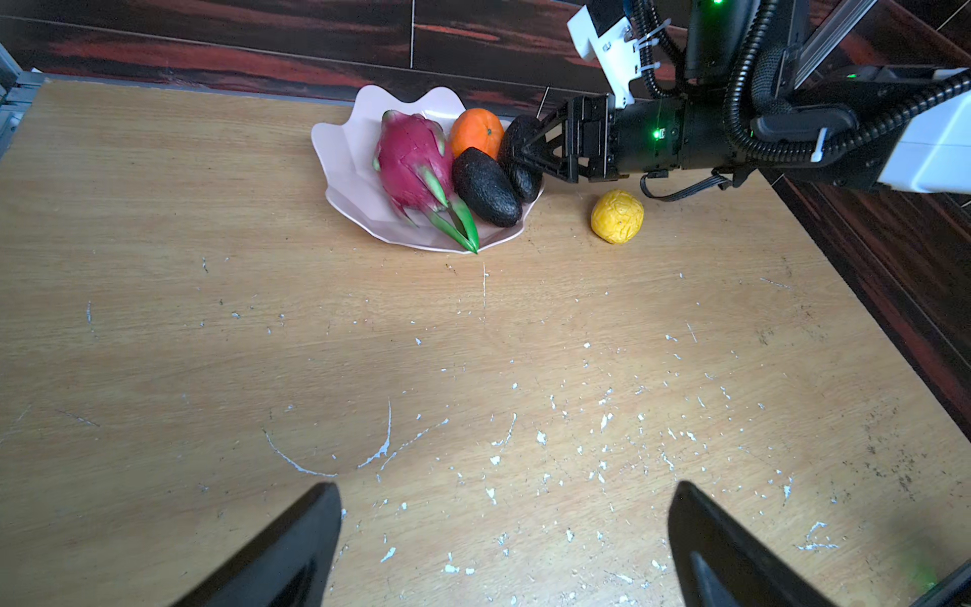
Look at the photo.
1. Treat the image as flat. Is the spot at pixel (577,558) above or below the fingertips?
below
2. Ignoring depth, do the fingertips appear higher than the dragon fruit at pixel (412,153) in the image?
no
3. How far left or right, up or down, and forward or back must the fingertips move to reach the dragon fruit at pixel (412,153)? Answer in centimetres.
left by 7.9 centimetres / up by 6.2 centimetres / forward by 29.9 centimetres
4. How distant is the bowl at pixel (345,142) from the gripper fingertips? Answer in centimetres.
38.3 centimetres
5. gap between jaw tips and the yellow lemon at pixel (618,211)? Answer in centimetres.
41.3 centimetres
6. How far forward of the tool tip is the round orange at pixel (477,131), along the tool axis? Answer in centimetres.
34.5 centimetres
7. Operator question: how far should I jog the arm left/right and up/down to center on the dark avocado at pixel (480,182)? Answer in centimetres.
left by 1.2 centimetres / up by 3.7 centimetres
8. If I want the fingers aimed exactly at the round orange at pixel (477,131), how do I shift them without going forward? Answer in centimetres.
left by 1.7 centimetres / up by 7.9 centimetres
